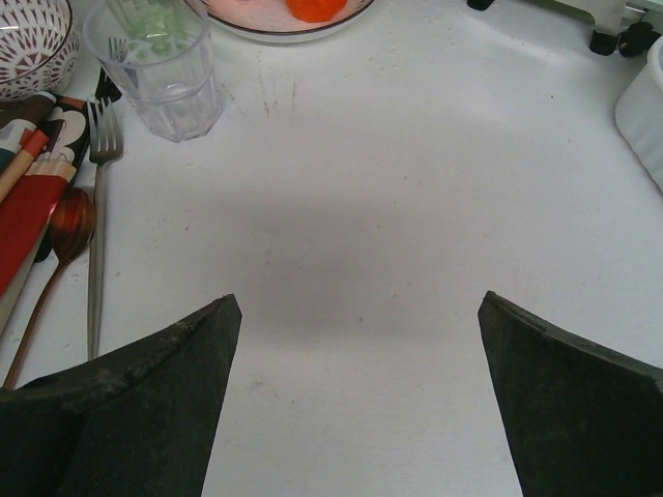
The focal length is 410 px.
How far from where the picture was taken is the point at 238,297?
292 mm

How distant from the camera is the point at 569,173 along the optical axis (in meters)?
0.35

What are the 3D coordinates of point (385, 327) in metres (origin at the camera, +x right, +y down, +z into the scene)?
(0.038, 0.055, 0.287)

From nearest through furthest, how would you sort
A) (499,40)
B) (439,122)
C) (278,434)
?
(278,434) < (439,122) < (499,40)

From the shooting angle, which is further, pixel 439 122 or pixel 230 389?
pixel 439 122

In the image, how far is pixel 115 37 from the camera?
0.30 m

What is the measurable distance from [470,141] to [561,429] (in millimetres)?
308

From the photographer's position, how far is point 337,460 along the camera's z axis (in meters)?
0.25

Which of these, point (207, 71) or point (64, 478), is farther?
point (207, 71)

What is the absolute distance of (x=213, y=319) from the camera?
120mm

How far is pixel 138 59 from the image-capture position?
1.059ft

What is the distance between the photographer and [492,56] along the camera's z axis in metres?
0.40

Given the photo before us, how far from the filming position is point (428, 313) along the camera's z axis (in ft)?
0.96

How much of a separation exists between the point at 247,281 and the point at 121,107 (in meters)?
0.20

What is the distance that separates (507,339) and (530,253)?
0.741 ft

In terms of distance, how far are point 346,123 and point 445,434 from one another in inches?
10.15

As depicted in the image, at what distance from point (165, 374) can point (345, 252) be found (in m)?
0.23

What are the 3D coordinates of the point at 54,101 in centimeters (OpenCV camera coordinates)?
(-22.4, -12.0, 32.4)

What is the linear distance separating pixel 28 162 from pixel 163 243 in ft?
0.40

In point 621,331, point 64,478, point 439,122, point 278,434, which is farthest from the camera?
point 439,122

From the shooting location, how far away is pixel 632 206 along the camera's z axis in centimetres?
33.7

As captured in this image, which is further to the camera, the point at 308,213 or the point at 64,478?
the point at 308,213

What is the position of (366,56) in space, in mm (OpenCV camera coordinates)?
(33, -188, 391)
